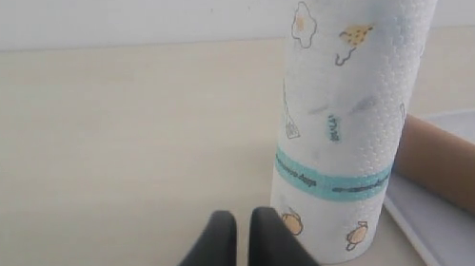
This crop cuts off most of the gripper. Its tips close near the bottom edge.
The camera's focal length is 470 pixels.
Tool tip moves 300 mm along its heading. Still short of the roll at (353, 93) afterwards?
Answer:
Nope.
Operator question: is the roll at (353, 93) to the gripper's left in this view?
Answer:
Nope.
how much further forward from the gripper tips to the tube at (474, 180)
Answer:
225 mm.
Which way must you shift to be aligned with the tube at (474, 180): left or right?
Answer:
Right.
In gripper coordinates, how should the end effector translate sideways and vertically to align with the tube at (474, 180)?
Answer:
Right by 175 mm, down by 84 mm.
